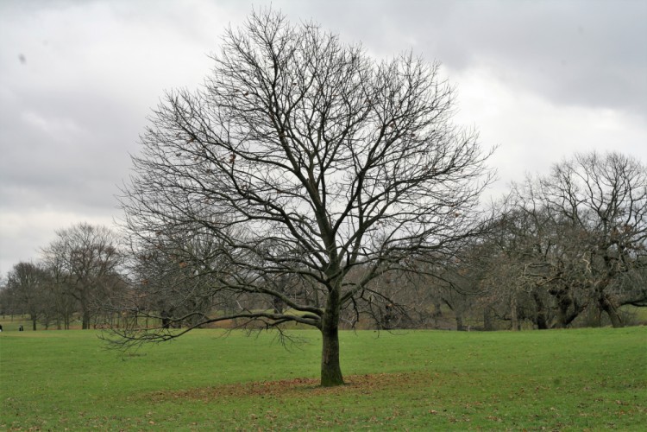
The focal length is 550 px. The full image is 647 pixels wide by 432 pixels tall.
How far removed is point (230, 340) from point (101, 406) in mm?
23850

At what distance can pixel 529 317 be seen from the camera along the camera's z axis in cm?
5062

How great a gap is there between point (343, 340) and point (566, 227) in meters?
18.8

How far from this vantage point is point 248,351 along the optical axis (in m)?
33.9

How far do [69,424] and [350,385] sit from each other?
846 centimetres

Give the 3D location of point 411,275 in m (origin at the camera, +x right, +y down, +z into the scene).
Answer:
(2.75, 1.86, 17.27)

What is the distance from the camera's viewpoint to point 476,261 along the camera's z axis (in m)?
15.9

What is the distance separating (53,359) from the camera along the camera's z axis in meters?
31.2

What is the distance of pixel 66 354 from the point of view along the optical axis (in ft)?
109

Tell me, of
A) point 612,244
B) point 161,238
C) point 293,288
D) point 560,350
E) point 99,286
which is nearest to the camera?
point 161,238

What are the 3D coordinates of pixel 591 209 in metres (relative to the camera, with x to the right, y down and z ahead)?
(22.74, -0.55, 46.69)

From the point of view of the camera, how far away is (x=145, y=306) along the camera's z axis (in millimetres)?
16094

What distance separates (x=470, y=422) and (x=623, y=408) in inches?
140

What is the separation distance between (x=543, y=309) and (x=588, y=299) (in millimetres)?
13330

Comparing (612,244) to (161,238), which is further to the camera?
(612,244)

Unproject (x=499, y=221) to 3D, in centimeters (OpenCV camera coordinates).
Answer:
(511, 16, 1592)

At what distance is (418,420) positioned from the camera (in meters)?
11.8

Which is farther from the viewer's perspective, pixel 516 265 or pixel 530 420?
pixel 516 265

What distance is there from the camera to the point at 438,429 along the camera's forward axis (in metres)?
10.8

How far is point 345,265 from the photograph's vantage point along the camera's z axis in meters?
15.7

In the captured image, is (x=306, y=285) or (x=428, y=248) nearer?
(x=428, y=248)

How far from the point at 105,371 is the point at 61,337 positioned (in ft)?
73.2

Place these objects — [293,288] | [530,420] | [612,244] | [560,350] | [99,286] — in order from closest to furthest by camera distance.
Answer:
[530,420], [293,288], [560,350], [612,244], [99,286]
